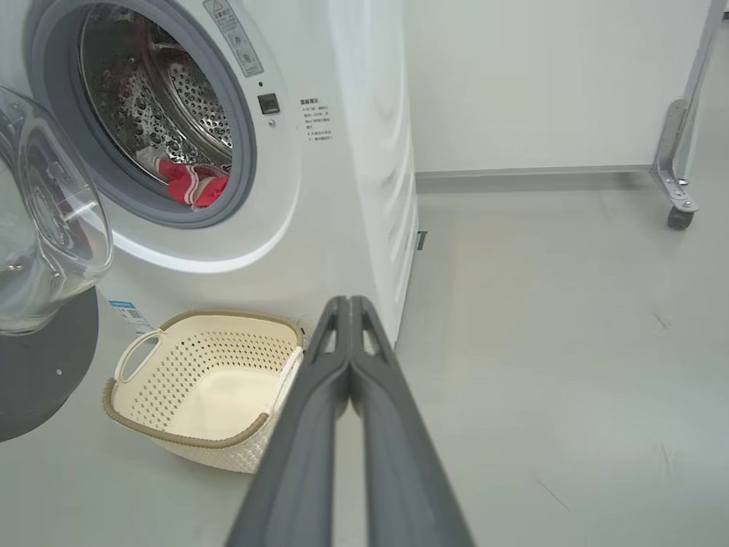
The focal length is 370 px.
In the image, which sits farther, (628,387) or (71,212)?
(628,387)

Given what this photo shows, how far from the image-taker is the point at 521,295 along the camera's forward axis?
2.638 ft

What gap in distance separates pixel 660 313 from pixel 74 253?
0.923m

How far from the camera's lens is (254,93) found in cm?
43.6

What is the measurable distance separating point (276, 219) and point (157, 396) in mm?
366

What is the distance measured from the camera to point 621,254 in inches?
34.08

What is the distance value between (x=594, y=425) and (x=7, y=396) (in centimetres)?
72.1

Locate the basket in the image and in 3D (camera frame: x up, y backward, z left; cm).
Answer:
(198, 441), at (-23.0, -48.9, 22.8)

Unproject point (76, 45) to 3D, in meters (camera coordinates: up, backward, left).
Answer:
(0.313, -0.500, 0.393)

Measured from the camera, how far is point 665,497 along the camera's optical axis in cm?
48.0

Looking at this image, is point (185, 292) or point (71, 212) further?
point (185, 292)

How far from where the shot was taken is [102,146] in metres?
0.568

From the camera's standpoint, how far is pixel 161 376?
61.6 centimetres

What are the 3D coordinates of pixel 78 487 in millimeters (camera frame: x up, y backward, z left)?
(-361, -569, 483)

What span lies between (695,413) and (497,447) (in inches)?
11.76

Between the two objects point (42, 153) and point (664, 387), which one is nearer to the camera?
point (42, 153)

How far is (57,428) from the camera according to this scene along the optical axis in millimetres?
664

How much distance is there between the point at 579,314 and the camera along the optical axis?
29.43 inches
